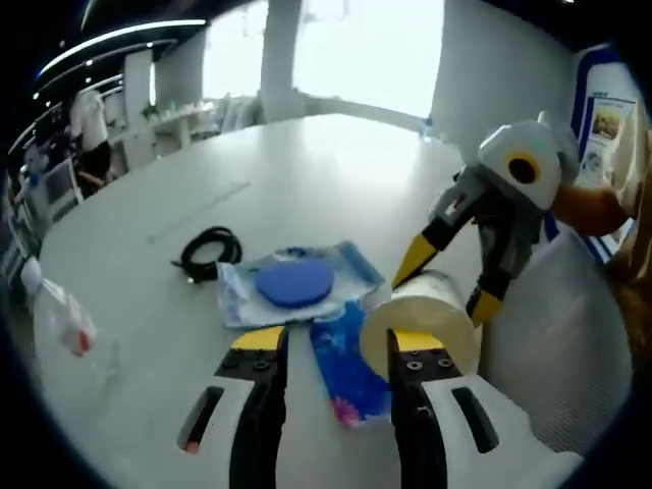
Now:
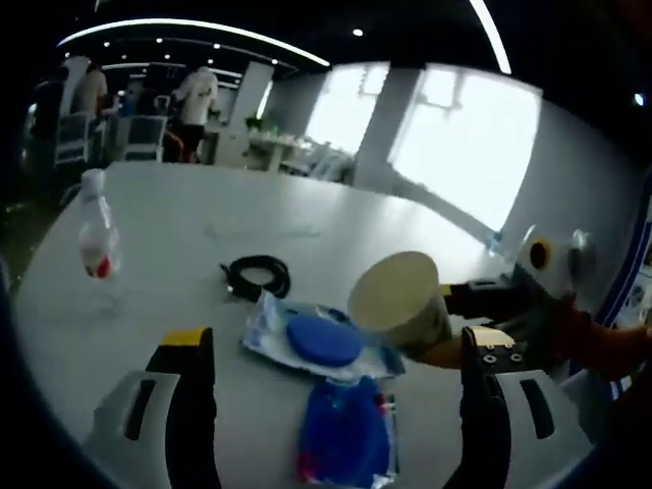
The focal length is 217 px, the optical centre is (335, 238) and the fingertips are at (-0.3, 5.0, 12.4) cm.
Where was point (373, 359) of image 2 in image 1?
[349, 280]
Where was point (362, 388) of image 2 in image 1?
[351, 315]
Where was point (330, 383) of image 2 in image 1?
[319, 322]
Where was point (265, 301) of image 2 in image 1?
[224, 273]
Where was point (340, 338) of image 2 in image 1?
[310, 274]
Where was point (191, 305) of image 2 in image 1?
[168, 315]
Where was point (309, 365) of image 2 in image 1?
[293, 314]
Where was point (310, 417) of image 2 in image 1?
[320, 364]
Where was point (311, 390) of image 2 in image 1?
[307, 337]
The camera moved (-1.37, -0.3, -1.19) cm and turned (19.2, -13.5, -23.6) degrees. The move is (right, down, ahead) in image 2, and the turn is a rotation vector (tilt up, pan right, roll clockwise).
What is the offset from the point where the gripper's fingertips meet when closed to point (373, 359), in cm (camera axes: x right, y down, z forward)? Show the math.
In image 1: (349, 280)
Lens distortion: too large to triangulate
Depth ≈ 26.2 cm
Right of the camera ≈ 5.3 cm
Down from the camera ≈ 16.6 cm
From the fingertips = (right, down, depth) - fingertips = (5.3, 16.6, 26.2) - (-0.3, 5.0, 12.4) = (5.6, 11.6, 13.8) cm
Between the fingers? no
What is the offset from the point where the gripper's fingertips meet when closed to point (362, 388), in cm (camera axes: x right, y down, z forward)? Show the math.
In image 1: (351, 315)
Lens distortion: too large to triangulate
Depth ≈ 18.5 cm
Right of the camera ≈ 2.8 cm
Down from the camera ≈ 15.6 cm
From the fingertips = (right, down, depth) - fingertips = (2.8, 15.6, 18.5) - (-0.3, 5.0, 12.4) = (3.1, 10.6, 6.1) cm
Between the fingers? no
